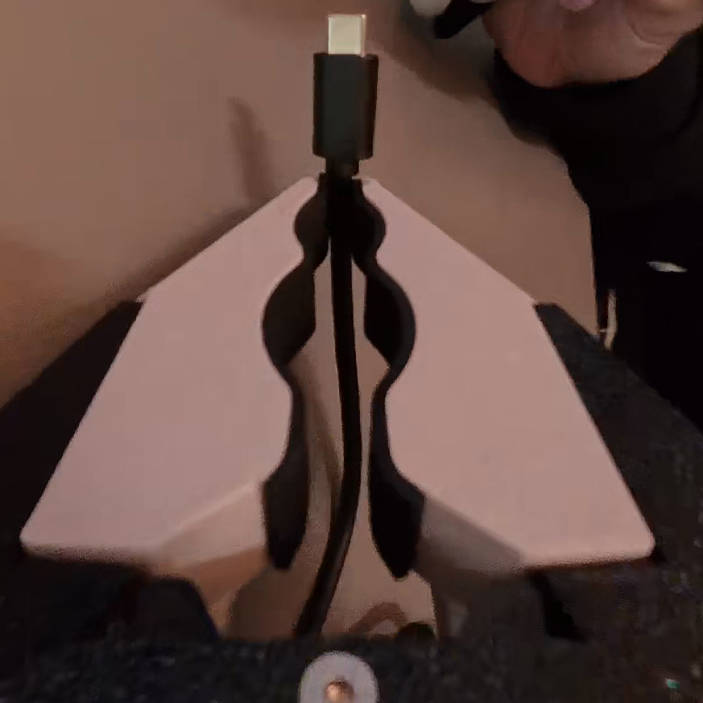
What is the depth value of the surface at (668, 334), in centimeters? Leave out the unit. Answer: 41.7
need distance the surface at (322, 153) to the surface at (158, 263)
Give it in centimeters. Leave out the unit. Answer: 5.0
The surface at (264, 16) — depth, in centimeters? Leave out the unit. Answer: 18.0
